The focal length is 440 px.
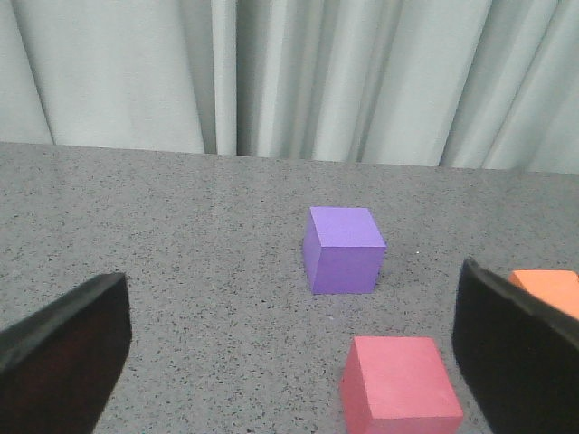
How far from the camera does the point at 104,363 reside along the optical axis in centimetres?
8.4

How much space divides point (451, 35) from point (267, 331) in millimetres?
433

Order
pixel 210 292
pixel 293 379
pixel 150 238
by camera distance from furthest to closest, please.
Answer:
pixel 150 238 > pixel 210 292 > pixel 293 379

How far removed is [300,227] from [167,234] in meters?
0.147

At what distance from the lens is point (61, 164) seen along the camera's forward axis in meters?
0.559

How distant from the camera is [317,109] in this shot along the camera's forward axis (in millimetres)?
635

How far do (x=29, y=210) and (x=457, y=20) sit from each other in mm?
546

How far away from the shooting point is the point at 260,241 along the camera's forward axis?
47.9 centimetres

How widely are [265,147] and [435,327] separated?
0.352 meters

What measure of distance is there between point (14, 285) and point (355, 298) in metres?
0.307

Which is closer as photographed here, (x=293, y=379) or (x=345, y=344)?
(x=293, y=379)

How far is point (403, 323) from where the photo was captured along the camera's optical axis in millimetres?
405

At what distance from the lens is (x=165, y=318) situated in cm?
38.0

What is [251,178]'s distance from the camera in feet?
1.908

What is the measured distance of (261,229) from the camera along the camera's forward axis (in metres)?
0.497

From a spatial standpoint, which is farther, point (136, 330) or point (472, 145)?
point (472, 145)

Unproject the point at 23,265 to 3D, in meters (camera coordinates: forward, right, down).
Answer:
(0.413, -0.246, 0.063)

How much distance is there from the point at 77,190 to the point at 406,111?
0.442 metres

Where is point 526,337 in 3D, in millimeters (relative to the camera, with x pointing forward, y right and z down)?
(76, 40, 24)

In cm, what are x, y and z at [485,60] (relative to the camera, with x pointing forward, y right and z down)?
(60.8, 26.5, -18.6)

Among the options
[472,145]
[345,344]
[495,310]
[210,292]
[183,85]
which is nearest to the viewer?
[495,310]

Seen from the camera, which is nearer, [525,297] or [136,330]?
[525,297]

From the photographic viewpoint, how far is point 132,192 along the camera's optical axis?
52.7cm
